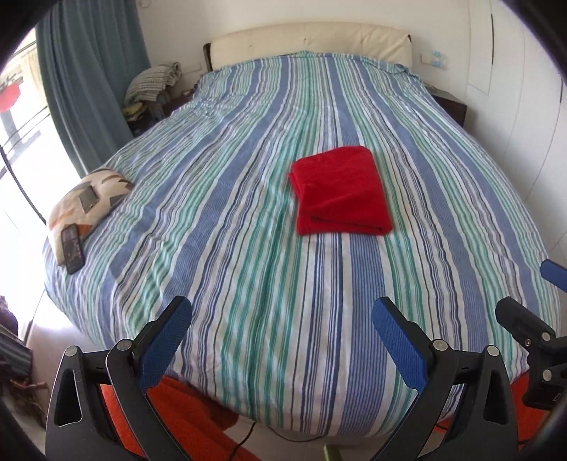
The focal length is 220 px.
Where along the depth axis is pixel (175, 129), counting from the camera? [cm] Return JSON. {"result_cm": 92.6}
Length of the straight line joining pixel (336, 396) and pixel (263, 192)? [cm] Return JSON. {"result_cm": 41.6}
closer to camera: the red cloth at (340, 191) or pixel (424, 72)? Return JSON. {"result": "red cloth at (340, 191)"}
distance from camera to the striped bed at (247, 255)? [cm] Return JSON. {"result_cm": 37.4}
